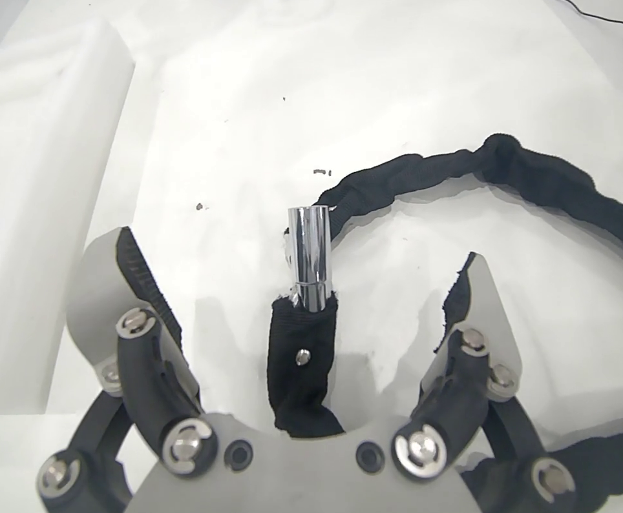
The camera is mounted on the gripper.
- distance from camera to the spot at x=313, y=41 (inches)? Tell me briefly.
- About 10.0 inches from the camera.
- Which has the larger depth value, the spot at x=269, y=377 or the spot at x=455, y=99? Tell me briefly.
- That would be the spot at x=455, y=99.
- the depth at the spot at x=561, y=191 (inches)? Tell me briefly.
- The camera is 6.1 inches from the spot at x=561, y=191.
